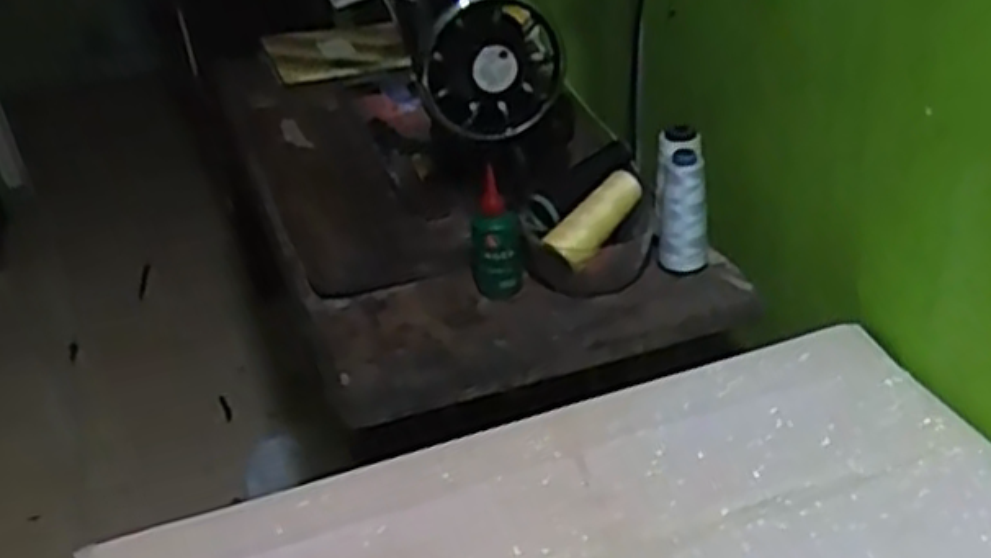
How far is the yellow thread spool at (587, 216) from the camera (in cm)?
95.6
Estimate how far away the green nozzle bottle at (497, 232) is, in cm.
93.8
